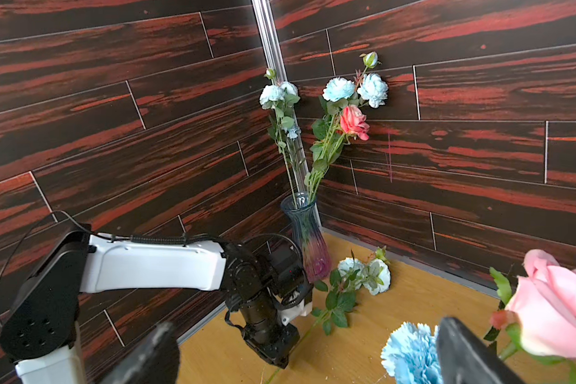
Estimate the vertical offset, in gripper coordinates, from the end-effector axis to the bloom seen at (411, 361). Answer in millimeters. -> down 131
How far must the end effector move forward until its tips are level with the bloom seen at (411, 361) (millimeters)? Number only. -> 76
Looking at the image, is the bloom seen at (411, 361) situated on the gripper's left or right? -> right
